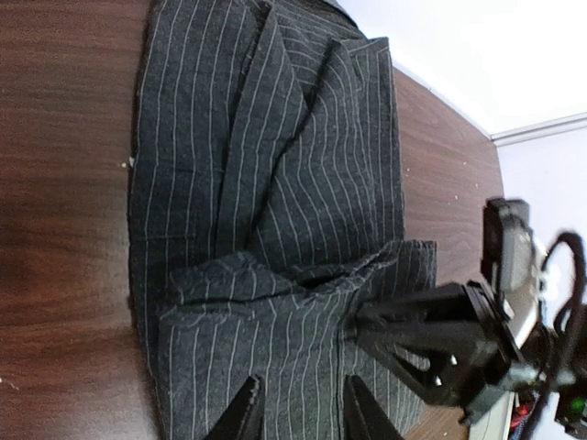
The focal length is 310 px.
<question>Can you tell if pixel (x=458, y=319) is closer to the camera than pixel (x=193, y=343)?</question>
<answer>nope</answer>
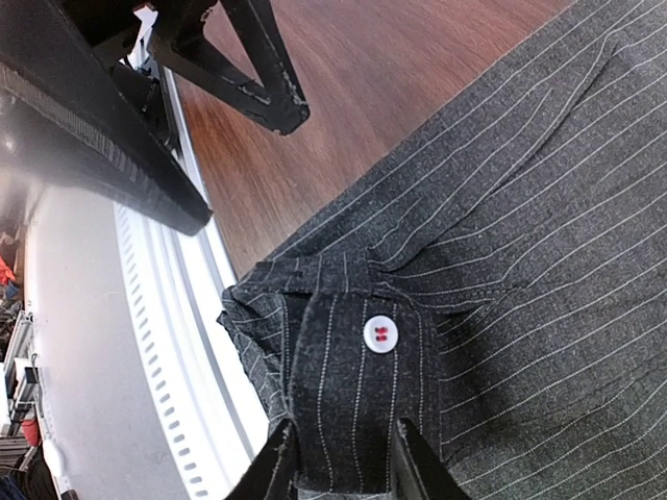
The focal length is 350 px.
<question>Can you tell if pixel (x=574, y=335) is closer to the camera than pixel (x=270, y=369)?</question>
<answer>yep</answer>
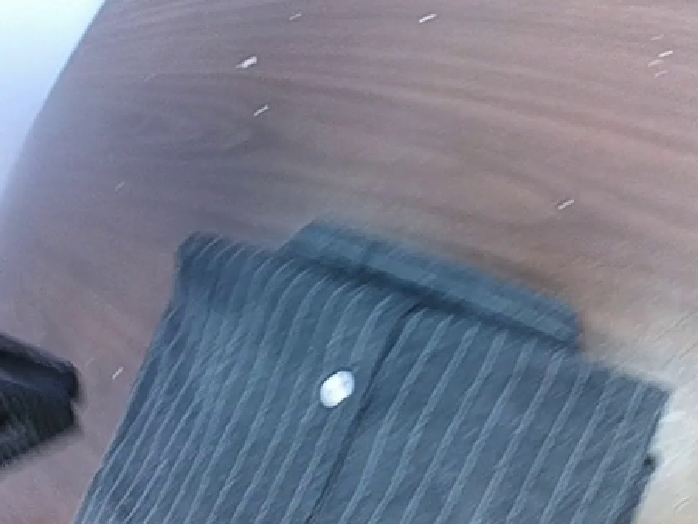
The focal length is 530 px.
<question>Can you tell if pixel (x=306, y=14) is closer to the camera than pixel (x=422, y=389)?</question>
<answer>nope</answer>
